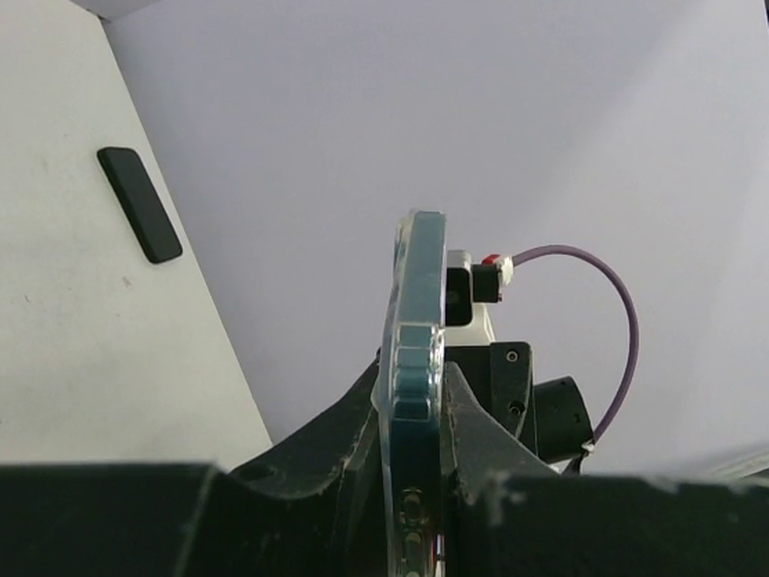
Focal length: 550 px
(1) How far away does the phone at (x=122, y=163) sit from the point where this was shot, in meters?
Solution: 0.674 meters
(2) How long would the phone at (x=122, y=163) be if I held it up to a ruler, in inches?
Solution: 6.0 inches
